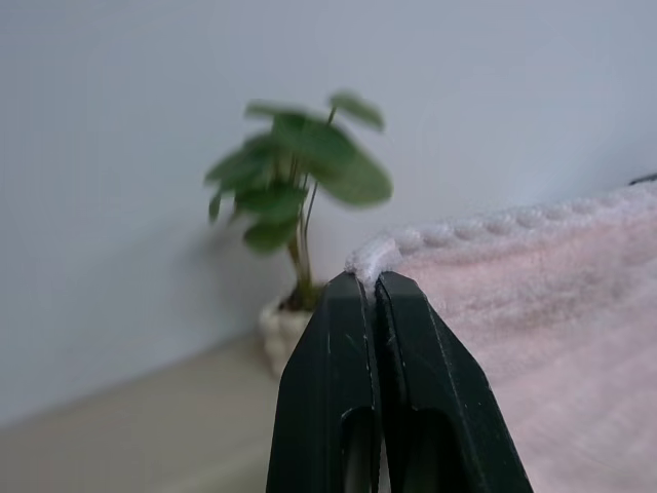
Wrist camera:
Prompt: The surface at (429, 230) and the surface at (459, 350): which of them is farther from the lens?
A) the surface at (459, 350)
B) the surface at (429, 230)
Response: B)

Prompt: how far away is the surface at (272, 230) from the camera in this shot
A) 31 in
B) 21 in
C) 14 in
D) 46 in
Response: C)

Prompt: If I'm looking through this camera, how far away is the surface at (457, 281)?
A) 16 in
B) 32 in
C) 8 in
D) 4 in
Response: D)

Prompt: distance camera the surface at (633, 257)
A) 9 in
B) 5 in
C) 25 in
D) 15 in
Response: B)

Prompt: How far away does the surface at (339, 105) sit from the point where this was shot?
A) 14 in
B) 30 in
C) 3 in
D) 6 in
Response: A)

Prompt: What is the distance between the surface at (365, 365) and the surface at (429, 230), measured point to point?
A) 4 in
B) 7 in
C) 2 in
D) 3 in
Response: C)

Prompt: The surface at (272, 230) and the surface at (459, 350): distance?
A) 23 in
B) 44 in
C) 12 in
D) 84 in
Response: C)

